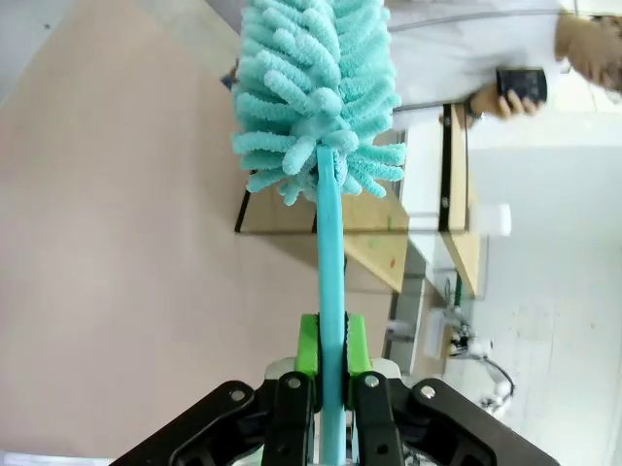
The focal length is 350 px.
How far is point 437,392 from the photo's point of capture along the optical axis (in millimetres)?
93

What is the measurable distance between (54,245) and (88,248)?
0.05m

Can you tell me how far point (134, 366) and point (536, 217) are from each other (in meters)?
3.34

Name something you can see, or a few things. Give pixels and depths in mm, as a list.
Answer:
- shelf (379, 234): 653 mm
- teal fluffy duster (316, 97): 128 mm

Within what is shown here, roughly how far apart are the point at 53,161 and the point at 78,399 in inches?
11.21

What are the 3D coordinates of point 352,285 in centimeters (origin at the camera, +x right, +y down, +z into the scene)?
(11.3, 13.2, 95.5)

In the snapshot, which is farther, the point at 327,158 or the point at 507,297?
the point at 507,297

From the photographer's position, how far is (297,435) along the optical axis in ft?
0.26

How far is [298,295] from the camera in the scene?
74.0 cm

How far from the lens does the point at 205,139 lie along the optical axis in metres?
0.52

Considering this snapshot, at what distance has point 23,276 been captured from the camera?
0.948 ft

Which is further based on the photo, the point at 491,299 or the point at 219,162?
the point at 491,299

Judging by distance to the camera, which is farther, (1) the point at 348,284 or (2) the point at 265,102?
(1) the point at 348,284

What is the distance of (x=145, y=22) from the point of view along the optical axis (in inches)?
15.79

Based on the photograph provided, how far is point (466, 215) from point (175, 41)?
1.622ft

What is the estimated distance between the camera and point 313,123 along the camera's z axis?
134 mm

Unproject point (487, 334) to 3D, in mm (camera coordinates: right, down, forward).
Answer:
(1873, 1029, 3328)

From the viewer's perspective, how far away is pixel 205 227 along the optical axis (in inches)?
20.68
